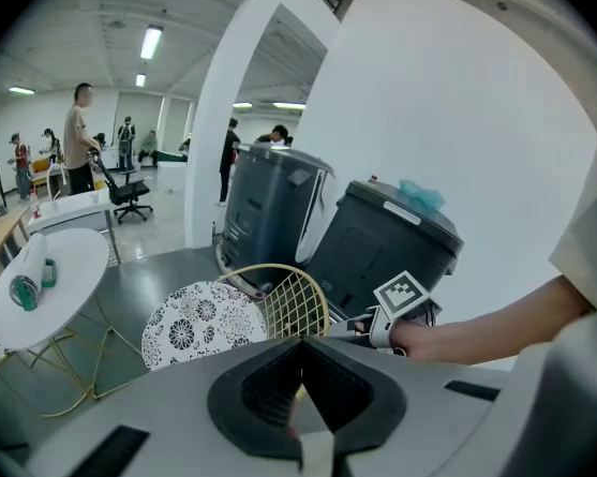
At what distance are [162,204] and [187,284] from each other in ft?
8.252

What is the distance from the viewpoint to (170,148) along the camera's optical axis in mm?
4331

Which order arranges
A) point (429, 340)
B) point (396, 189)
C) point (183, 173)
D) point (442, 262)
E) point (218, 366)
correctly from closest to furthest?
point (218, 366) < point (429, 340) < point (442, 262) < point (396, 189) < point (183, 173)

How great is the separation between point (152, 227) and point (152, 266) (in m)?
1.278

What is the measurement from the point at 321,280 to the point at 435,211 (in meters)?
0.615

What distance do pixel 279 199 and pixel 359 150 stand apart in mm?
819

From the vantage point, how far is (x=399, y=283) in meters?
0.222

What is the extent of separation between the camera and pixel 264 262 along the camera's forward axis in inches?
43.79

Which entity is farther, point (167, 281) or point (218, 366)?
point (167, 281)

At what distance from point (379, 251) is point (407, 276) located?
385mm

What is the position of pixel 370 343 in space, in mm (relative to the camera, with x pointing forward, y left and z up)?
(213, -114, -165)

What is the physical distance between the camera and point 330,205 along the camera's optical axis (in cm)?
133.7

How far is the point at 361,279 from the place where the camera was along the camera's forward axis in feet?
2.096

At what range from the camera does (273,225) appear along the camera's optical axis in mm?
1015

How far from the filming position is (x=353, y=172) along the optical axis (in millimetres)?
1265

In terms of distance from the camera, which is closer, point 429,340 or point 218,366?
point 218,366

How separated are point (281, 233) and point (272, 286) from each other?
1.616 feet

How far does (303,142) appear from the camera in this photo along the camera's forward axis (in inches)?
61.30

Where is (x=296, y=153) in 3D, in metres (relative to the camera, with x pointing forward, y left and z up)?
(0.929, 0.014, 0.511)

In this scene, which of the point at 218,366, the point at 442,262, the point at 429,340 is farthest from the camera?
the point at 442,262

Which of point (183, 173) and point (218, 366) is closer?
point (218, 366)

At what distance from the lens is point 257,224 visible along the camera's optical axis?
1.009 meters

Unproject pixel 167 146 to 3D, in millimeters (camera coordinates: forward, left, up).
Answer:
(4235, 4305, 3145)
